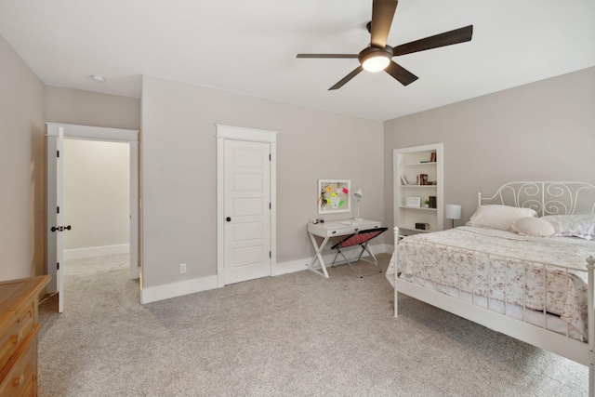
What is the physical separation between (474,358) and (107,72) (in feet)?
15.0

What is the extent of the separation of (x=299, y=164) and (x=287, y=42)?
200 centimetres

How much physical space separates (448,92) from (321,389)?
153 inches

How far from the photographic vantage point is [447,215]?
12.7 ft

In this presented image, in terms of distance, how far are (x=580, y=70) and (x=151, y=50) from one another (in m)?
4.65

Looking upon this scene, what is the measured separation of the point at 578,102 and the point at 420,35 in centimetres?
228

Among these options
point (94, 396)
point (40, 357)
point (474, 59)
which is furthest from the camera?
point (474, 59)

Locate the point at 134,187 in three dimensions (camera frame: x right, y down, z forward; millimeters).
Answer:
(-2426, -166, 3797)

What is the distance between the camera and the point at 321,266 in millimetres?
4137

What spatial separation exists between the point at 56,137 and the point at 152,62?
5.76 ft

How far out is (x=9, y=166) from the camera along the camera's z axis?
2.36 meters

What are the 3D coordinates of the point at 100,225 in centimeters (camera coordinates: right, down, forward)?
(-396, 54, 514)

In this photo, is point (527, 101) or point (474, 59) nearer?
point (474, 59)

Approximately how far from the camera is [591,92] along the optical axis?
112 inches

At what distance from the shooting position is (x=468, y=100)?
3863mm

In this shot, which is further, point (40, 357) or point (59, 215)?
point (59, 215)

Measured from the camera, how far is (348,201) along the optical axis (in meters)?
4.69

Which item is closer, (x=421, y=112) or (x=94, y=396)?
(x=94, y=396)

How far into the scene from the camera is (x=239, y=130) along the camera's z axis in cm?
354

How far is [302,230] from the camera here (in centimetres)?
416

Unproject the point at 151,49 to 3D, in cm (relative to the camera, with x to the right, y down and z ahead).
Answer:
(-141, -143, 245)

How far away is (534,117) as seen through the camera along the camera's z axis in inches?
128

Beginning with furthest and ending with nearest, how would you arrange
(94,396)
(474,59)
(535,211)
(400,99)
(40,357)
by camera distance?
1. (400,99)
2. (535,211)
3. (474,59)
4. (40,357)
5. (94,396)
